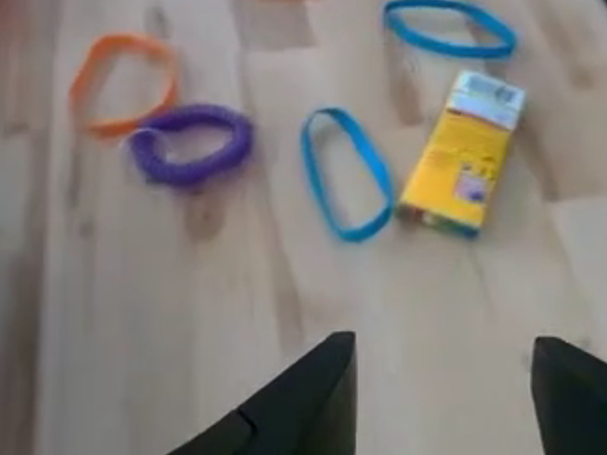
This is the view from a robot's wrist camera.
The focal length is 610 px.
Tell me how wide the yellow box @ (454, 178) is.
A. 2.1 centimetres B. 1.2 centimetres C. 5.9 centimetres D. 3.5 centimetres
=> D. 3.5 centimetres
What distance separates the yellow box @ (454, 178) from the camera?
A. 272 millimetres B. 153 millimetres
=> A. 272 millimetres
